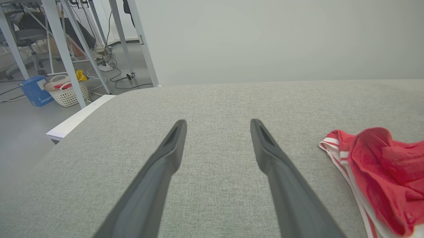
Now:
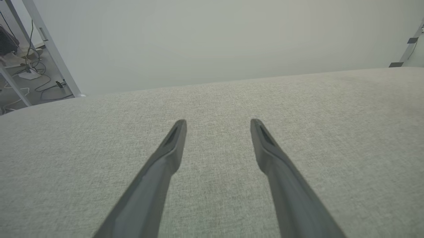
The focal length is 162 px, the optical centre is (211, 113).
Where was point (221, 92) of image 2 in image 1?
[274, 88]
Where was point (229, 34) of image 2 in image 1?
[280, 43]
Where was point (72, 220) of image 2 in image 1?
[201, 140]
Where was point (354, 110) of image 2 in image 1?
[374, 107]
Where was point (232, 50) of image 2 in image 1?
[281, 56]
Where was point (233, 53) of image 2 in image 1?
[282, 59]
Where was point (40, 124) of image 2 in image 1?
[160, 98]
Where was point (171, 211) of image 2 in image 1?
[250, 141]
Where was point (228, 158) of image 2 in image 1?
[280, 123]
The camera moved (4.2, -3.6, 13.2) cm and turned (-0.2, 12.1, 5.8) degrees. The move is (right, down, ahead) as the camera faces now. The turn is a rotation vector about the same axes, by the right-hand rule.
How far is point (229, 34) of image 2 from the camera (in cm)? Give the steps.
In image 1: (280, 43)
Lens distortion: small
With the camera's turn undone = (280, 43) rotated by (0.2, -12.1, -5.8) degrees = (236, 42)
Parallax in y = 42 − 34 = 8 px, too small to triangulate
Estimated depth ≈ 46.4 cm
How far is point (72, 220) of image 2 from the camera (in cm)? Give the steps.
In image 1: (201, 140)
Lens distortion: too large to triangulate
Estimated depth ≈ 11.7 cm
